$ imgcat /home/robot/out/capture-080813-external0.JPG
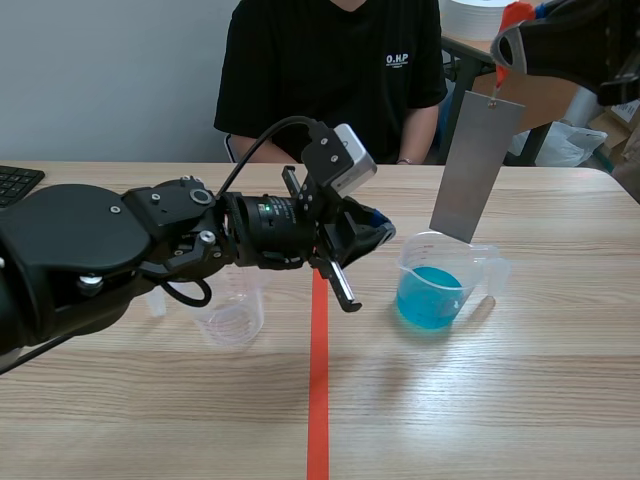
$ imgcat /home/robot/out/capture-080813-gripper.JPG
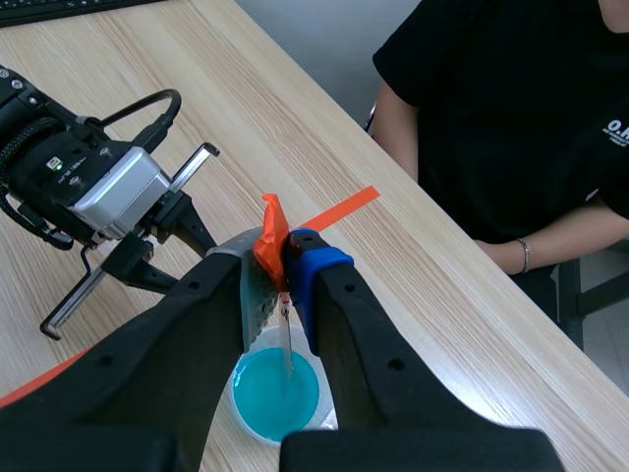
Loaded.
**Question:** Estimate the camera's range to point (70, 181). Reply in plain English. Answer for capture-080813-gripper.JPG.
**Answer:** In camera coordinates, point (70, 181) has a depth of 21.9 cm.

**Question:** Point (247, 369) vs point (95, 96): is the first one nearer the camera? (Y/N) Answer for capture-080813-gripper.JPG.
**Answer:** Y

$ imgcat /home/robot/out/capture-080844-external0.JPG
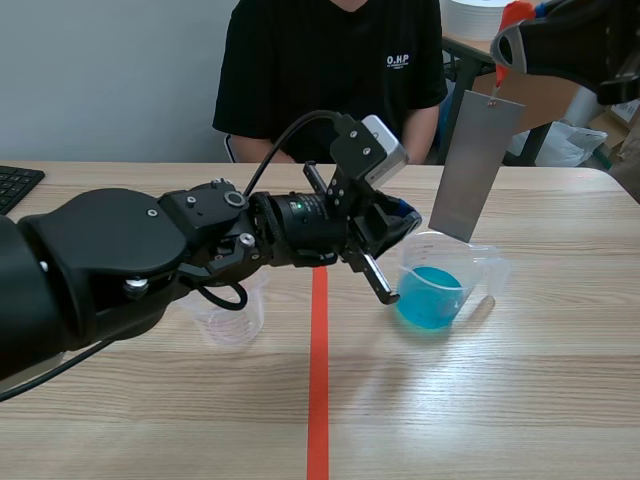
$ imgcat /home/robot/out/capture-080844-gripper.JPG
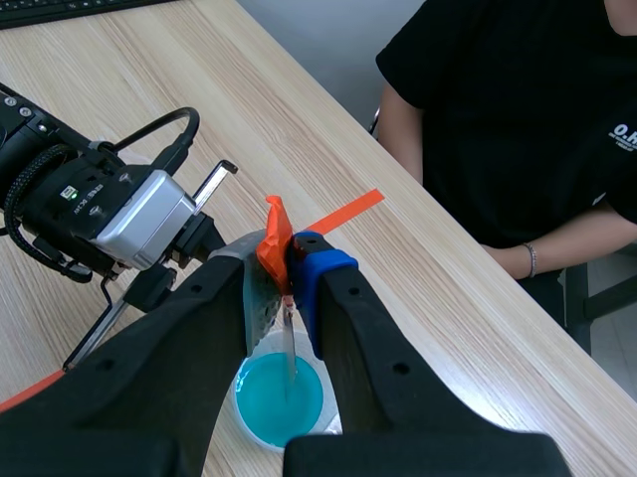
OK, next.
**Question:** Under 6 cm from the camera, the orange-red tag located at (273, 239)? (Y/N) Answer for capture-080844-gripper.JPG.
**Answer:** N

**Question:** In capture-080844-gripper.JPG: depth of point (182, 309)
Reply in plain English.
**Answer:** The depth of point (182, 309) is 7.9 cm.

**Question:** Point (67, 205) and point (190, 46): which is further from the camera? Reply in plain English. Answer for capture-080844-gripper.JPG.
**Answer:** Given point (67, 205) and point (190, 46), the farther one from the lens is point (190, 46).

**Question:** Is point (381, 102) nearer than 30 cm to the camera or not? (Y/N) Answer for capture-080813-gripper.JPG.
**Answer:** N

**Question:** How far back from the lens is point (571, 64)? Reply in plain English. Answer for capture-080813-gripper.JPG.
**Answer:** The camera sees point (571, 64) at a depth of 51.5 cm.

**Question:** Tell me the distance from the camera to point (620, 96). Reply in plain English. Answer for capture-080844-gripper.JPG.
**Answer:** Point (620, 96) sits 51.4 cm from the camera.

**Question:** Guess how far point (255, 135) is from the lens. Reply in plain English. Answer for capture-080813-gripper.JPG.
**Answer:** Along the camera's viewing axis, point (255, 135) is 54.5 cm out.

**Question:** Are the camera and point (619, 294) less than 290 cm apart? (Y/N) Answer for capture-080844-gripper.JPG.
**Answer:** Y

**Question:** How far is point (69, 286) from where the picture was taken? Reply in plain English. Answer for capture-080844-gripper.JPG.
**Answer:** Measured from the camera, point (69, 286) is 39.5 cm away.

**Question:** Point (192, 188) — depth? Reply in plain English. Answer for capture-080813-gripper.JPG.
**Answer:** Judging by eye, point (192, 188) is 48.1 cm from the camera.

